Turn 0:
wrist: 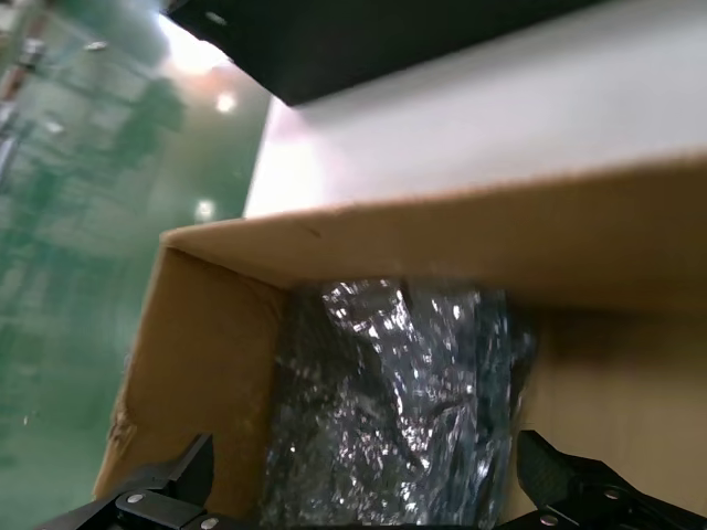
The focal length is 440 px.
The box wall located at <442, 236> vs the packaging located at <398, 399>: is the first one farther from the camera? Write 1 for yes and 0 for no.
0
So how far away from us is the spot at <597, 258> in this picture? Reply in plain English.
I'd say 17.7 cm.
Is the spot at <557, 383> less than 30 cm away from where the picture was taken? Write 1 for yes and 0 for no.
1
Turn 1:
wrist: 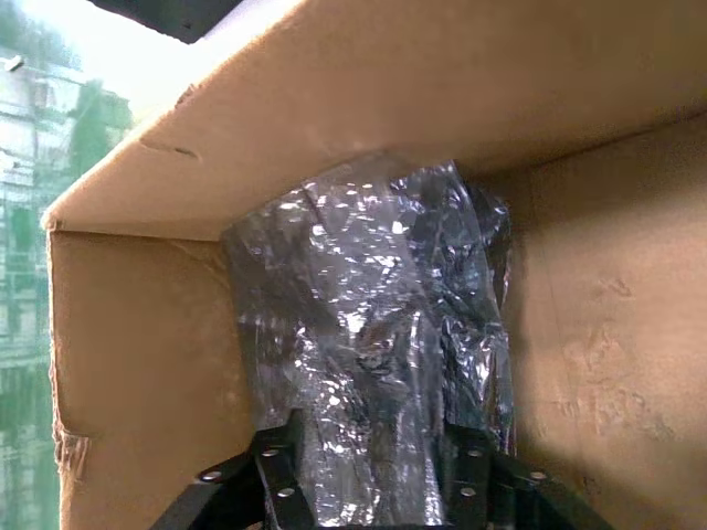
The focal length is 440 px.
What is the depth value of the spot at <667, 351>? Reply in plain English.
The depth is 17.6 cm.
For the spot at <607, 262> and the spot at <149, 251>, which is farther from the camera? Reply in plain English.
The spot at <149, 251>.
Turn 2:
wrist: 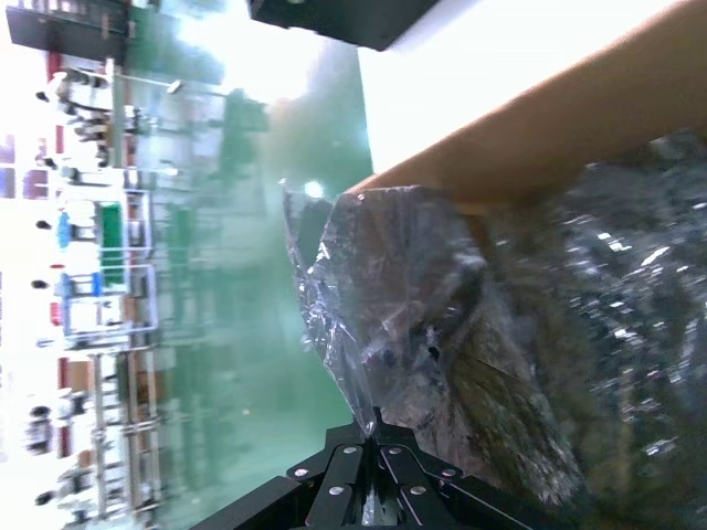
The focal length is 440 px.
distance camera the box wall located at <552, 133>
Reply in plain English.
That's 21.6 cm.
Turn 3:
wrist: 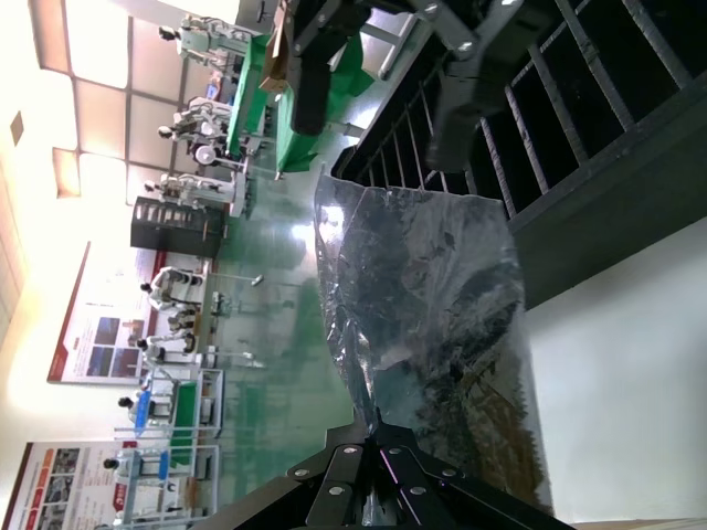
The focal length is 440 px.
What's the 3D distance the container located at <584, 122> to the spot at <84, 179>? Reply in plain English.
That's roughly 962.2 cm.
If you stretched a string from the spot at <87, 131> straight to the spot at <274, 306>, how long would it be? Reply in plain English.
Best guess: 528.2 cm.
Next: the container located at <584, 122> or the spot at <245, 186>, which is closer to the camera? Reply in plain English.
Pretty sure it's the container located at <584, 122>.
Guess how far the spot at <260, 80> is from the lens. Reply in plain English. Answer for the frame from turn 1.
It's roughly 11.9 cm from the lens.
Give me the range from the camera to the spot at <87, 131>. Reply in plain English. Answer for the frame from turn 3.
Its depth is about 737.2 cm.
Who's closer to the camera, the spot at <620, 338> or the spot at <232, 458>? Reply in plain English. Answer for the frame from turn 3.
The spot at <620, 338> is nearer.
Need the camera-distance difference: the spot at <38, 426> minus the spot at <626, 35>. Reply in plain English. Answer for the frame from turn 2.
By about 548.5 cm.
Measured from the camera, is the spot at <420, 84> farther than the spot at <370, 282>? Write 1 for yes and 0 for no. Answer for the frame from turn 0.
1
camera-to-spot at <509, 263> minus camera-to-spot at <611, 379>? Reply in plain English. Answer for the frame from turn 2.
6.6 cm behind.
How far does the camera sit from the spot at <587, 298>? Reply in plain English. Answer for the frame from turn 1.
Depth: 19.5 cm.
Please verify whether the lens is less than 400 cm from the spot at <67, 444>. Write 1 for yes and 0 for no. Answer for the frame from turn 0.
1
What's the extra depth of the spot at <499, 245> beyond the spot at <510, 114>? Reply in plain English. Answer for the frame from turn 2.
About 15.7 cm.
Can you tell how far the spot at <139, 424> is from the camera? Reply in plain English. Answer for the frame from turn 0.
Somewhere near 23.7 cm.
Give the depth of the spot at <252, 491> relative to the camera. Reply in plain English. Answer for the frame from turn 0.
Roughly 29.7 cm.
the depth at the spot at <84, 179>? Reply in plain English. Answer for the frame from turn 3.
About 824.6 cm.
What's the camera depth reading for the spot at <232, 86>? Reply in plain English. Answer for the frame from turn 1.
Roughly 12.0 cm.
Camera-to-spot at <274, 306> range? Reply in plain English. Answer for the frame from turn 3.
Close to 474.2 cm.
